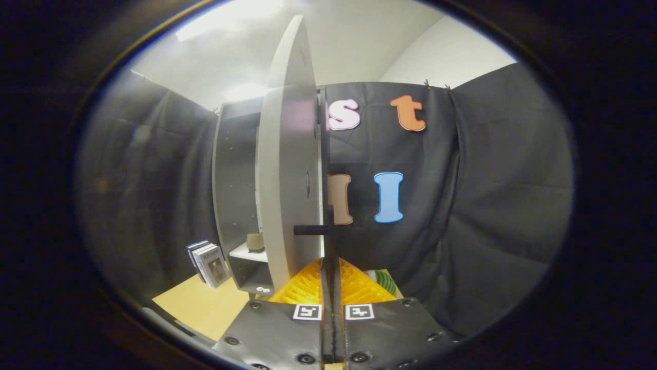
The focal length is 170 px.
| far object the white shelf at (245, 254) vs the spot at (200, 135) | The spot at (200, 135). |
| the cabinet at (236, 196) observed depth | 55.6 cm. |
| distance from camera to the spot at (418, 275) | 87.5 cm. |
